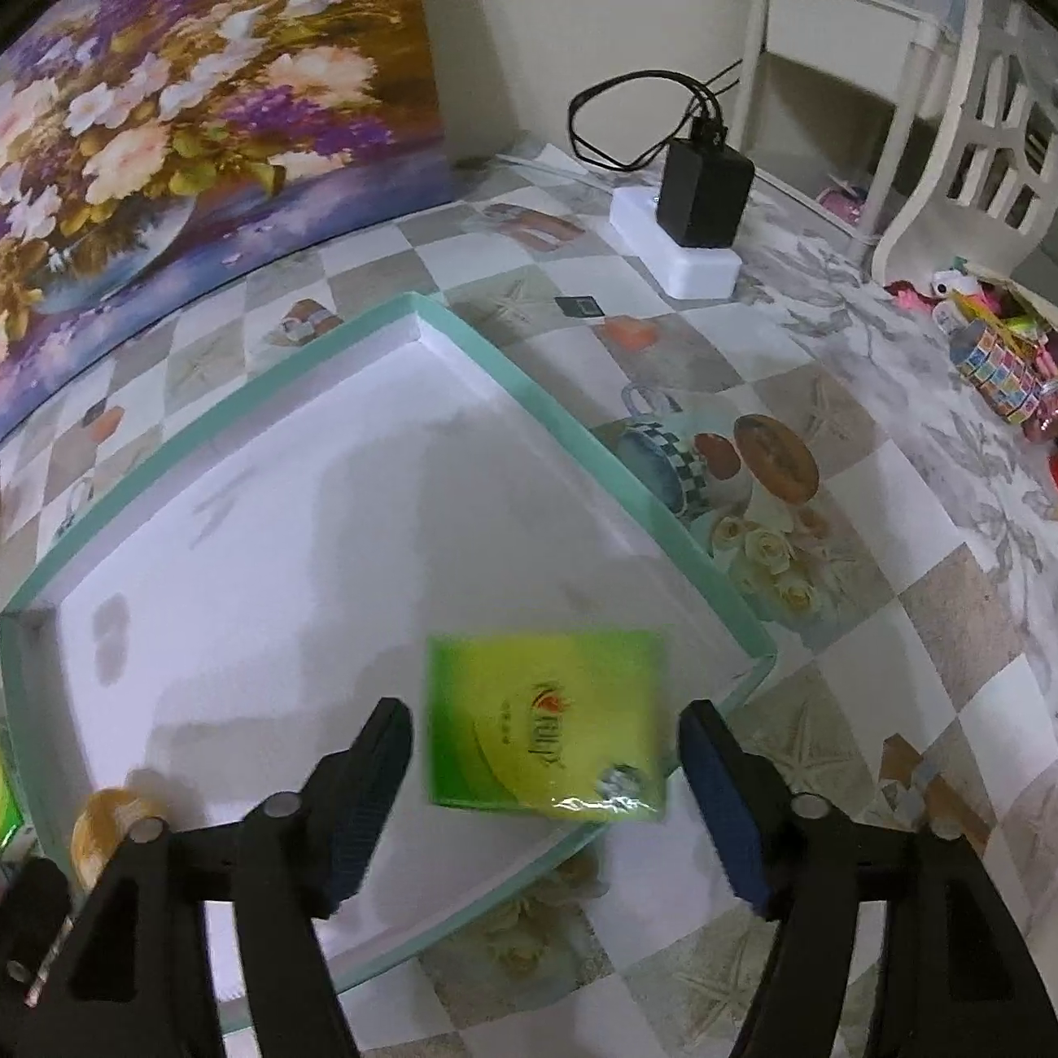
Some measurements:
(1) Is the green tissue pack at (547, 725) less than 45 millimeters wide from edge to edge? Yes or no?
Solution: No.
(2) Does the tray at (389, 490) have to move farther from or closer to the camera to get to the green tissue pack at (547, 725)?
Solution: closer
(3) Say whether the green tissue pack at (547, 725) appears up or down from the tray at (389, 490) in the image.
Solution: down
